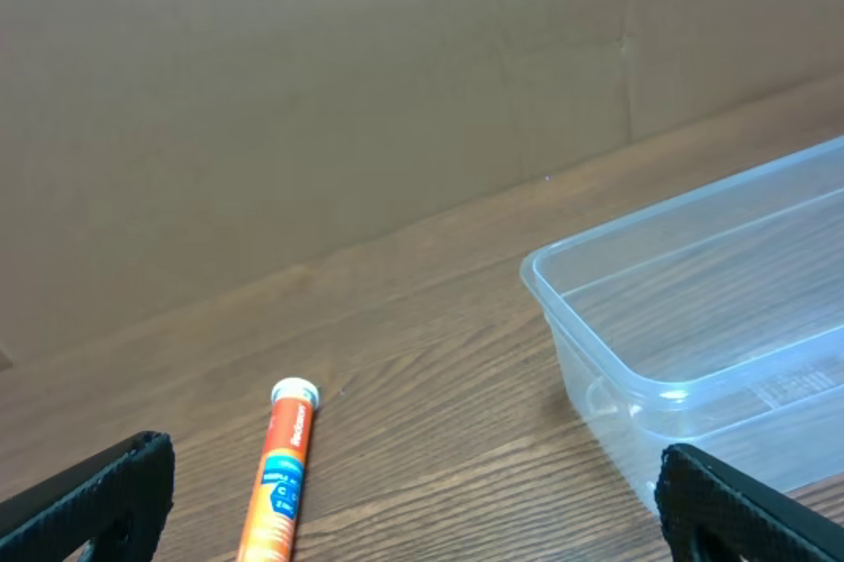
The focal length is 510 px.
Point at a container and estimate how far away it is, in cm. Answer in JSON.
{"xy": [727, 298], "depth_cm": 33.7}
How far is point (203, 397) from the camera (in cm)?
43.9
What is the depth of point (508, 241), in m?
0.520
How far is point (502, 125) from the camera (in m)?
0.596
